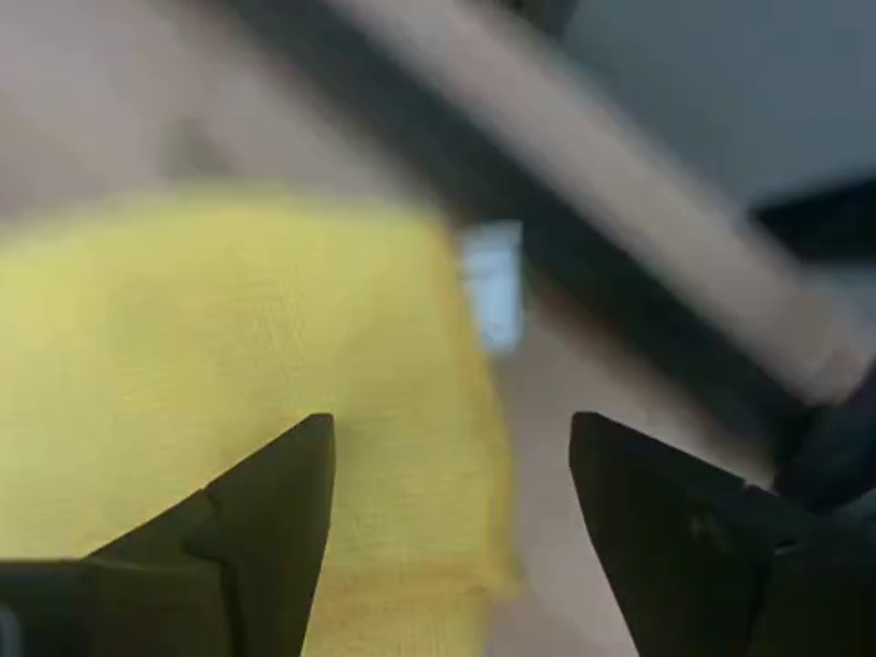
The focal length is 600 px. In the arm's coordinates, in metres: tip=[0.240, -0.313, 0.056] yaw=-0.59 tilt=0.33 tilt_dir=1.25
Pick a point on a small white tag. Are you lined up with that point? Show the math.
Small white tag: at (500, 236)
Spot straight below the gripper: (451, 385)
Gap right in the image ≈ 0.013 m
Gap up in the image ≈ 0.042 m
Image right, in the arm's axes = (cos(yaw), sin(yaw)) = (cos(-0.59), sin(-0.59)) = (0.831, -0.556)
Image up, in the arm's axes = (-sin(yaw), cos(yaw)) = (0.556, 0.831)
Move = gap right × image right + gap up × image up = 0.013 × (0.831, -0.556) + 0.042 × (0.556, 0.831) = (0.034, 0.028) m
Goal = tip + move = (0.240, -0.313) + (0.034, 0.028) = (0.274, -0.285) m
Distance to move = √(0.034² + 0.028²) = 0.044 m
Lined up (within 0.02 m)? 0.044 ≥ 0.02, so no
